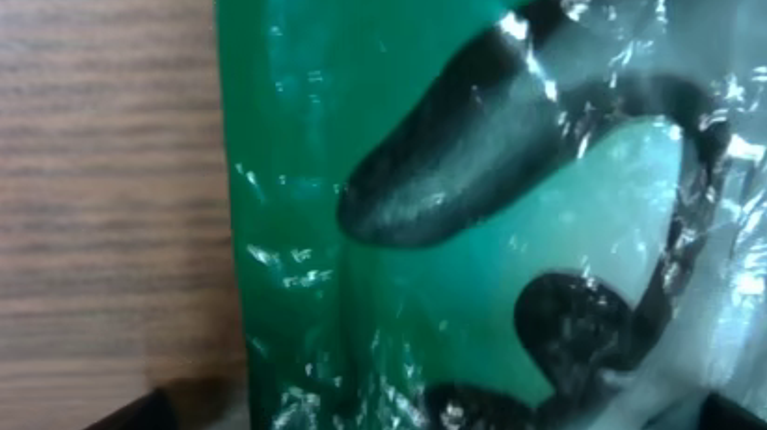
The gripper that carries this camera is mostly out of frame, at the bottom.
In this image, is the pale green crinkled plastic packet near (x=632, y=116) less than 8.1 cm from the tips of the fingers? Yes.
